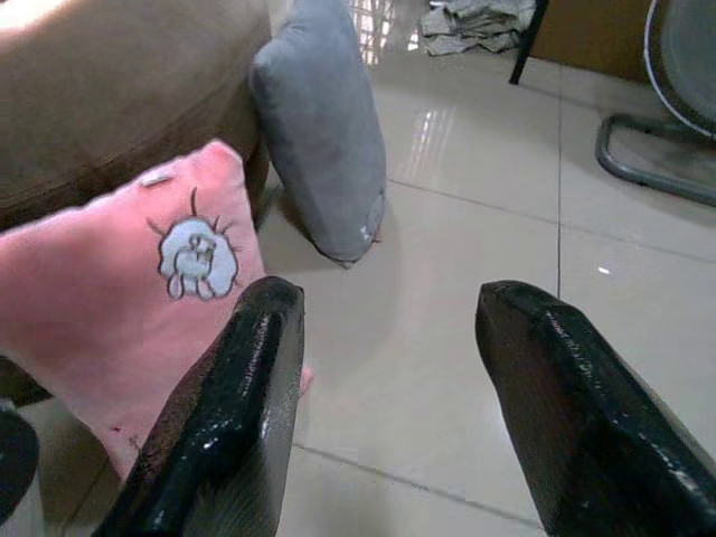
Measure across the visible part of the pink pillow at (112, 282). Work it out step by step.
Real span ≈ 24.0 cm
Opposite edges: (43, 384), (206, 145)
Span in pixels = √((206 − 43)² + (384 − 145)²) = 289 px
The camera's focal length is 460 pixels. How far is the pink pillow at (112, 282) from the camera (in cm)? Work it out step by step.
Depth = focal length × real span ÷ span in pixels = 460 × 24.0 ÷ 289 = 38.2 cm
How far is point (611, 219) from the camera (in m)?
0.874
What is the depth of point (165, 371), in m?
0.412
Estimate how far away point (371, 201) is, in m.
0.738
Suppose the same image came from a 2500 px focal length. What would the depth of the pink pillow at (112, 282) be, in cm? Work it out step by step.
Depth = focal length × real span ÷ span in pixels = 2500 × 24.0 ÷ 289 = 207.6 cm
